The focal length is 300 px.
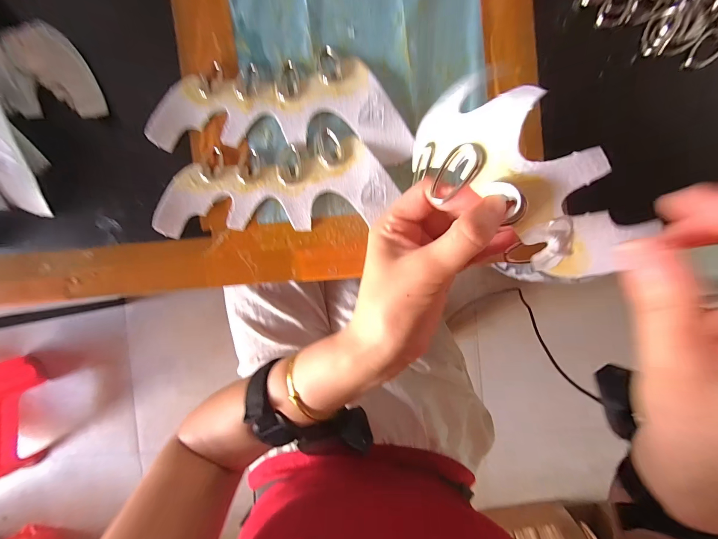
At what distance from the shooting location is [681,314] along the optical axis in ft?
0.388

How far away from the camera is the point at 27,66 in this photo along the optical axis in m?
0.258

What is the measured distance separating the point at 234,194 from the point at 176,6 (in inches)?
6.74

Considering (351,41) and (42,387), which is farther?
(42,387)

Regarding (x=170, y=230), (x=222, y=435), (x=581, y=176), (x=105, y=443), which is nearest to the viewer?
(x=581, y=176)

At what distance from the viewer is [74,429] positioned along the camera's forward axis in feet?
3.616

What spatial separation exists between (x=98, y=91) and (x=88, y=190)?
0.088 meters

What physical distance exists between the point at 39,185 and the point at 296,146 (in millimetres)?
228

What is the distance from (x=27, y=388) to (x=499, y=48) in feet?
5.179

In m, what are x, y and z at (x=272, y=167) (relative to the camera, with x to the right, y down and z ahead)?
(-0.075, -0.088, 0.259)

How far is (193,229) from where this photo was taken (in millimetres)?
267

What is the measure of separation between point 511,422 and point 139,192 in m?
1.084

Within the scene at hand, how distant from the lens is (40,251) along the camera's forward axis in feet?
0.897

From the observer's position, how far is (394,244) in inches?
7.22

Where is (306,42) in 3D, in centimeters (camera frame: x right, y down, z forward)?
(-4.4, -19.2, 25.5)

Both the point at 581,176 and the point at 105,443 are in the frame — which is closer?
the point at 581,176

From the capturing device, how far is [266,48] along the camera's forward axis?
0.257 metres

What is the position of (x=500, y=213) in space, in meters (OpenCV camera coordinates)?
(0.073, -0.029, 0.157)

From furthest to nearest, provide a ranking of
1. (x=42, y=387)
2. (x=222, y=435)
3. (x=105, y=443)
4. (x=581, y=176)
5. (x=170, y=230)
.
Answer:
(x=105, y=443)
(x=42, y=387)
(x=170, y=230)
(x=222, y=435)
(x=581, y=176)

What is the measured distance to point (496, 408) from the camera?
37.90 inches

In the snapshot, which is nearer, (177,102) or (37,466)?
(177,102)

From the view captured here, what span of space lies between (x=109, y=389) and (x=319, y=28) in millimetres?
1423

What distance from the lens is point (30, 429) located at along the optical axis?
3.369 feet
